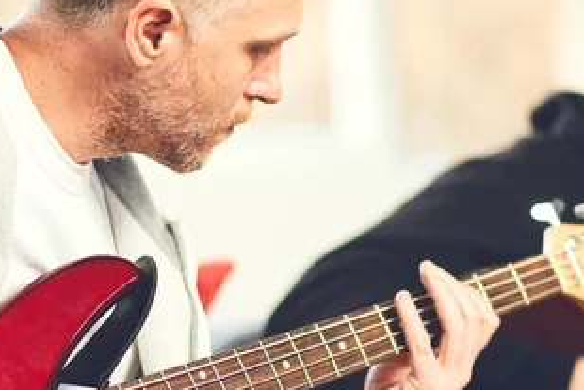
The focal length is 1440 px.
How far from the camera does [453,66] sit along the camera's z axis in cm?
385

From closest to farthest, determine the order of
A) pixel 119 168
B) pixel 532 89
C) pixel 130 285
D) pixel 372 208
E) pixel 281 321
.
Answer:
pixel 130 285 < pixel 119 168 < pixel 281 321 < pixel 372 208 < pixel 532 89

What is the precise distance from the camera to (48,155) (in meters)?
1.38

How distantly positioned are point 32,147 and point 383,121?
194 cm

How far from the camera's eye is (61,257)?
4.58 ft

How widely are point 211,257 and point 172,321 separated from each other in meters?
1.34

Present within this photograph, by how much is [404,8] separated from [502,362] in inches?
73.1

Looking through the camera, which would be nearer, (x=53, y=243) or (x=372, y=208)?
(x=53, y=243)

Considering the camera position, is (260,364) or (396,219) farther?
(396,219)

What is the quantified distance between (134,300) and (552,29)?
2.99 m

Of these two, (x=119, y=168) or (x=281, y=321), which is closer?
(x=119, y=168)

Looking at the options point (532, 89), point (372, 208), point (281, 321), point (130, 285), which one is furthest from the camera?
point (532, 89)

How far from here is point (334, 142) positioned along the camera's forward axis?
128 inches

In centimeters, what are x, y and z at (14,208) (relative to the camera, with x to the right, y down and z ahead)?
(-25, 1, 132)

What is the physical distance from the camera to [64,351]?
123cm

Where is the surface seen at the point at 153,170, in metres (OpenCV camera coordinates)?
(-0.24, -0.04, 2.55)

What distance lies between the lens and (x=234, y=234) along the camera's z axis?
2827mm

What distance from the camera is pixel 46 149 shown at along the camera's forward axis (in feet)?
4.52

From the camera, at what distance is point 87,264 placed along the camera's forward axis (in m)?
1.25

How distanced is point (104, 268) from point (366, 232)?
2.52 feet

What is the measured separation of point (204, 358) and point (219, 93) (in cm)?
26

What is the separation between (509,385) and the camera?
74.8 inches

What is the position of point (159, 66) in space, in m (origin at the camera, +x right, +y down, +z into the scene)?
(-0.13, -0.12, 1.39)
